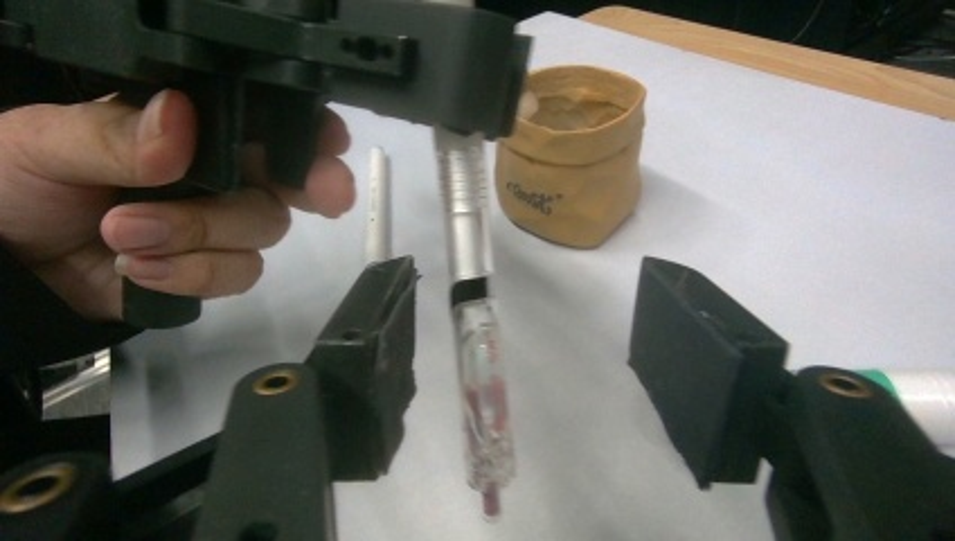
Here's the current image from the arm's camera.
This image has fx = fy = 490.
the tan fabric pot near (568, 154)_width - 7.3cm
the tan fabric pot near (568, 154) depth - 23.5cm
